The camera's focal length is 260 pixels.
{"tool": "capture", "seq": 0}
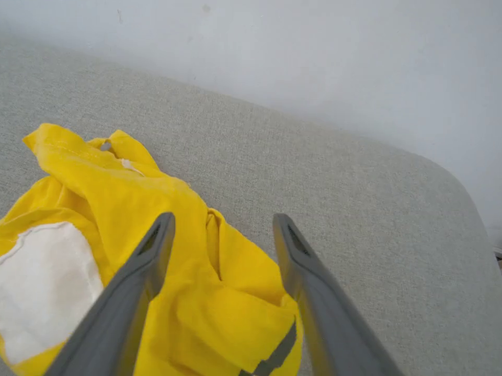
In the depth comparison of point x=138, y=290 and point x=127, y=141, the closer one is point x=138, y=290.
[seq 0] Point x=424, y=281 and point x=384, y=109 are 282 mm apart.
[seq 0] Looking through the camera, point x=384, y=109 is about 435 mm away.
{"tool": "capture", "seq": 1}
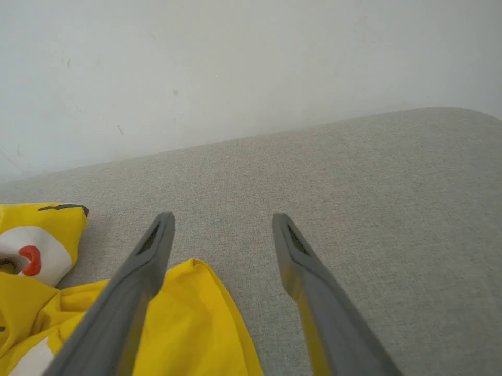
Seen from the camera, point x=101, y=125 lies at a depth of 450 mm.
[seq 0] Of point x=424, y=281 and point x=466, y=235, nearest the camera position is point x=424, y=281.
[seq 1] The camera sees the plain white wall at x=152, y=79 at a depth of 407 mm.
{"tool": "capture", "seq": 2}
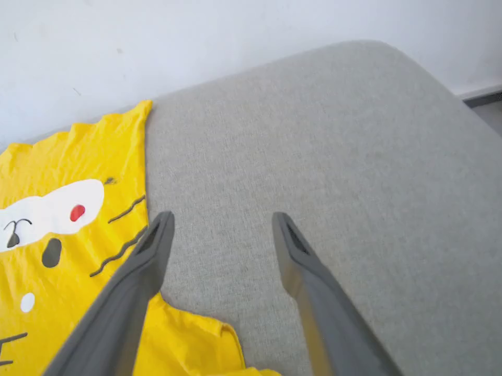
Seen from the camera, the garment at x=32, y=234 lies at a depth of 259 mm.
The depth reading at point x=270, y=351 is 188 mm.
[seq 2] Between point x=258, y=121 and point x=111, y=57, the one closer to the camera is point x=258, y=121.
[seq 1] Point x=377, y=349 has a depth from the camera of 62 mm.
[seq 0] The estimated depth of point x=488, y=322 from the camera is 265 mm.
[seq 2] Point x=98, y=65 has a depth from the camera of 458 mm.
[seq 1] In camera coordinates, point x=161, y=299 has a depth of 167 mm.
